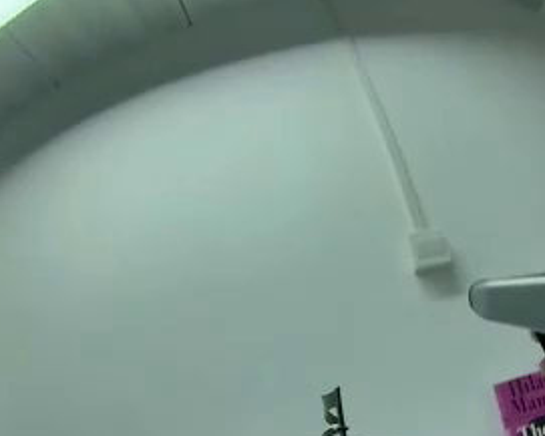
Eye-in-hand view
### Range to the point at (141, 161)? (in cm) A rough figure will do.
98

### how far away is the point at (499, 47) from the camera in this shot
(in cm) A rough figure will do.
91

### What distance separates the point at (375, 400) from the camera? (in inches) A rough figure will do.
21

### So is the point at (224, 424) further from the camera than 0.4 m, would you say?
yes

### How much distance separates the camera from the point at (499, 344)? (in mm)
511

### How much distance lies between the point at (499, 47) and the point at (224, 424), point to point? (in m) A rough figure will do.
1.50

